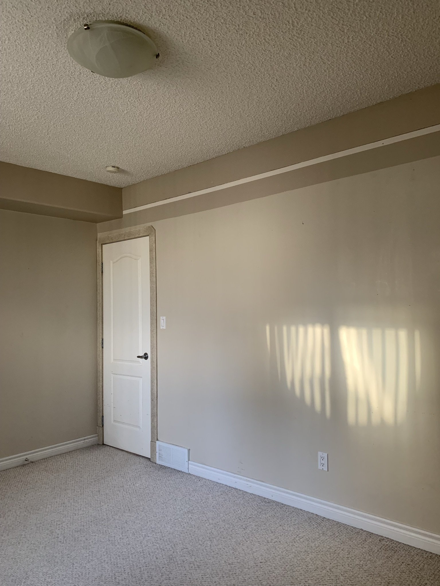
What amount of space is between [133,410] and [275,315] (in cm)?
196

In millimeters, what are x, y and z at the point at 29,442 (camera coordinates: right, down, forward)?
(-1812, 1425, 3971)

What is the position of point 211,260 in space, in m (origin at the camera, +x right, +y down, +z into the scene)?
(-0.07, -0.27, 3.53)

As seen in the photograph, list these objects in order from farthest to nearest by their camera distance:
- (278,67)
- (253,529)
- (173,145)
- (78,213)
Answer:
(78,213)
(173,145)
(253,529)
(278,67)

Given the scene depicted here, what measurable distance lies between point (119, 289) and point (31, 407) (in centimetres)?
141

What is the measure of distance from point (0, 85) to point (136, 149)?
3.79 feet

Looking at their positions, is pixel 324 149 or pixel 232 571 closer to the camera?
pixel 232 571

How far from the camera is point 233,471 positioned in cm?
334

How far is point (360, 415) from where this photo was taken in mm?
2688

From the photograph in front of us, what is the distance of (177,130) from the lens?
297cm

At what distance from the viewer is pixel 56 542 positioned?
2.58 meters

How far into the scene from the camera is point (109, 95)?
7.94 ft

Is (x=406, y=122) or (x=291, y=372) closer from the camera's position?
(x=406, y=122)

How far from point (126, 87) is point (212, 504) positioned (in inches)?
111

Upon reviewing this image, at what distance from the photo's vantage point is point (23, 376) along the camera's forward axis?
3953mm

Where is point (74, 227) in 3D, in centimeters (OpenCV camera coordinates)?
(-153, -69, 440)

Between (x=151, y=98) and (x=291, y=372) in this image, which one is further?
(x=291, y=372)

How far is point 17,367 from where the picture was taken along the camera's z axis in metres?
3.92

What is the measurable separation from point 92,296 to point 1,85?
2555 millimetres

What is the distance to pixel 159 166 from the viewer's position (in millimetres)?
3729

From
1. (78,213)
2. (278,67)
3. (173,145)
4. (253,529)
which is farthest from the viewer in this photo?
(78,213)

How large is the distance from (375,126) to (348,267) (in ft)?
2.97

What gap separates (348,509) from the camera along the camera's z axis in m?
2.71
